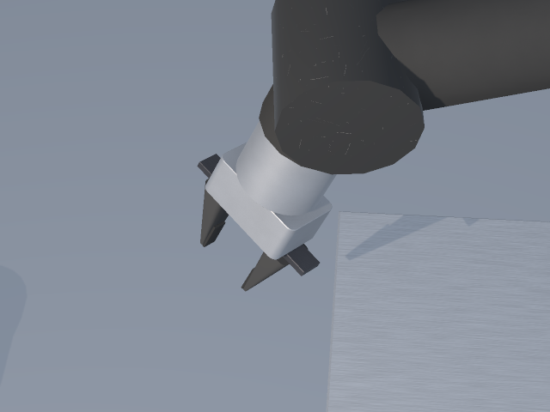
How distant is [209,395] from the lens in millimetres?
2174

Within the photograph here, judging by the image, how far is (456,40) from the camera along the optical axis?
3.503 feet

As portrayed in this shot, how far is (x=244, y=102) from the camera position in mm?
2500

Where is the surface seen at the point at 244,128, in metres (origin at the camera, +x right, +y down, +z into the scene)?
(-0.050, -0.126, 2.468)

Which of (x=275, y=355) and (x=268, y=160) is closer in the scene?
(x=268, y=160)

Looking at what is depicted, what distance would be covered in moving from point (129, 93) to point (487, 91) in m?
1.487

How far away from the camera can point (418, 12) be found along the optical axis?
3.557ft

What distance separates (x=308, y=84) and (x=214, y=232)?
0.261 metres

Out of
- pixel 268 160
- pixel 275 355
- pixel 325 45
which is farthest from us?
pixel 275 355

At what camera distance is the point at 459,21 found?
1069 mm

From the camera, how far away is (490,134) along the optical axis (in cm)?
245.1

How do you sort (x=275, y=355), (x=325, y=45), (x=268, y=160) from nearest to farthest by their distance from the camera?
1. (x=325, y=45)
2. (x=268, y=160)
3. (x=275, y=355)

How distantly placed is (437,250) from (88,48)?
1.258 metres

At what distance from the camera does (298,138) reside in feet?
3.613

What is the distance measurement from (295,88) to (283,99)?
0.014 m

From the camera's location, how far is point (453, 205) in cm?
236.7

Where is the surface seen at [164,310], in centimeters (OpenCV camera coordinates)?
(-16.4, 15.5, 226.1)

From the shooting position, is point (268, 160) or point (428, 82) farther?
point (268, 160)

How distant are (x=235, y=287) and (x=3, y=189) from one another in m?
0.418

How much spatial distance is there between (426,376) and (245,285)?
20.5 cm

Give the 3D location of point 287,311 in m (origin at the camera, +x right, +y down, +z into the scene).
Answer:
(0.019, 0.156, 2.256)

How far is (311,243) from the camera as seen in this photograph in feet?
7.641
